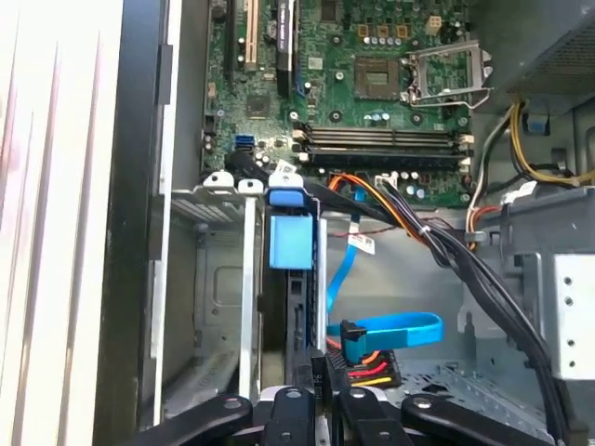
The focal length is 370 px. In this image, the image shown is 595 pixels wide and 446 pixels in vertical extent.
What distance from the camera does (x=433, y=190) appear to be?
33.7cm

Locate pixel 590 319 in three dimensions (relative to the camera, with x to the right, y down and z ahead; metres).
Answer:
(0.147, 0.045, 0.181)

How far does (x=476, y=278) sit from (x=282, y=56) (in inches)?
8.19

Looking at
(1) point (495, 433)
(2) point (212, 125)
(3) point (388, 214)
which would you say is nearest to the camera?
(1) point (495, 433)

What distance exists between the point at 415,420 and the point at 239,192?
128mm

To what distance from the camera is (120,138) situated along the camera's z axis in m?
0.172

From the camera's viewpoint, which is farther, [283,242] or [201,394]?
[201,394]

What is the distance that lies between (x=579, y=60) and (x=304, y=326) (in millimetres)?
276

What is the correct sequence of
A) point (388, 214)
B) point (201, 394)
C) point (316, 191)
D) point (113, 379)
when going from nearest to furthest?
point (113, 379)
point (201, 394)
point (316, 191)
point (388, 214)

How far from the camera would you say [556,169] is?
0.350 meters

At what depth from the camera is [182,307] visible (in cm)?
28.5

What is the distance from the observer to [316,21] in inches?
13.91

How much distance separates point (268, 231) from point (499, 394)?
0.745 ft

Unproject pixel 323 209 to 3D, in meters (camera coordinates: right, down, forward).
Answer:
(0.020, -0.014, 0.278)

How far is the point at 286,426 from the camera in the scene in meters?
0.093

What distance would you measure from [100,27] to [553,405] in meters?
0.483

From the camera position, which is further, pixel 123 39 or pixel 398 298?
pixel 398 298

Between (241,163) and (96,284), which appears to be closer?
(241,163)

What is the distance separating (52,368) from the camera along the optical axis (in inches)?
13.06

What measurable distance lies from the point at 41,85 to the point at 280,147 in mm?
248

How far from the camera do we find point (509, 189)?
347mm

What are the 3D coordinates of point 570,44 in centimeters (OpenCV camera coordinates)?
(18.5, -12.5, 24.6)

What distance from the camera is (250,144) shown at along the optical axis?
331 mm
